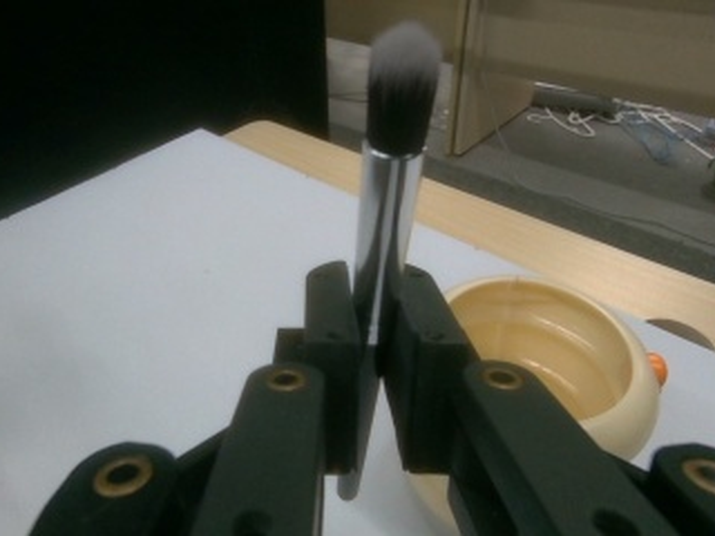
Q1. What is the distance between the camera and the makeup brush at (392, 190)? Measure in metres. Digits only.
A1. 0.072

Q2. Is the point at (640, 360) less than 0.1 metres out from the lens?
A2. no

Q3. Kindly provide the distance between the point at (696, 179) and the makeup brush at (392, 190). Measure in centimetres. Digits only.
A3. 200.5

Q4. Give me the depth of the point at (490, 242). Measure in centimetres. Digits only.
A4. 45.6

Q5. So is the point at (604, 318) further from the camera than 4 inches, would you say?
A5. yes

